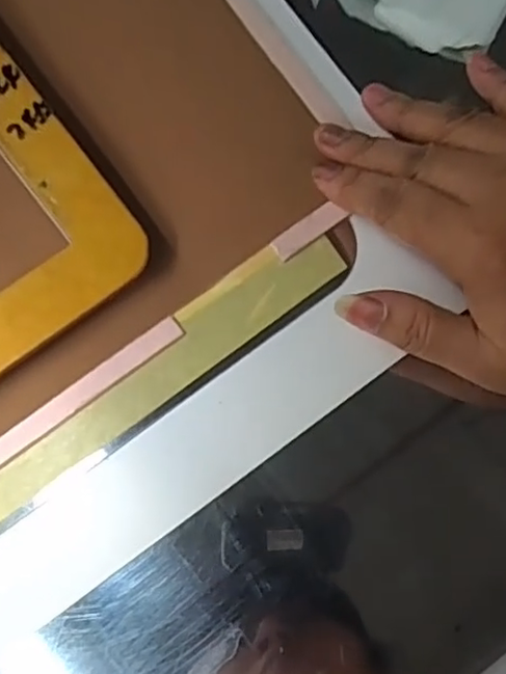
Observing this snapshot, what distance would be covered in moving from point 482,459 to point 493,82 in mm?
287

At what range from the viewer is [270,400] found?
0.881 feet

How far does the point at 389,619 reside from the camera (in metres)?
0.50

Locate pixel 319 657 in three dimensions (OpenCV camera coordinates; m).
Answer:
(0.053, 0.254, 0.466)

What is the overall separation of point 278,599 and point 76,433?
0.30 metres

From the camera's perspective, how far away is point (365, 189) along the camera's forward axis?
27.2 cm

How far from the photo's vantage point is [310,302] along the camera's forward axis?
11.04 inches

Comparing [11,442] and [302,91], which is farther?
[302,91]

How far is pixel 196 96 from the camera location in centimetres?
31.2

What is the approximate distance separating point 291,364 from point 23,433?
0.11 m

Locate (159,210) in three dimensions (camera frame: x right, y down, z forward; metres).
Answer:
(-0.039, -0.050, 0.290)

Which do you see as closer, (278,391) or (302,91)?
(278,391)

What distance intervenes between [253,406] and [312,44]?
0.17 metres

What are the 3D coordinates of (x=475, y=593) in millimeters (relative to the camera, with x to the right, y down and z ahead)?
(179, 205, 474)

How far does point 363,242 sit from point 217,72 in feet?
0.33

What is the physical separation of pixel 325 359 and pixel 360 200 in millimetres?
65

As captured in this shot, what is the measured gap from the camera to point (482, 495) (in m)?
0.48

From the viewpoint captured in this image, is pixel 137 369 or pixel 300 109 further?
pixel 300 109

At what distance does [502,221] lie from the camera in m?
0.24

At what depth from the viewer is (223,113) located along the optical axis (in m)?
0.31

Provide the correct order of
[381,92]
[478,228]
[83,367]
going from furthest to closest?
[381,92]
[83,367]
[478,228]

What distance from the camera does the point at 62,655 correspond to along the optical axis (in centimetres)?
23.1

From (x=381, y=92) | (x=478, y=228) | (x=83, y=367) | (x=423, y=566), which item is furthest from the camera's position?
(x=423, y=566)
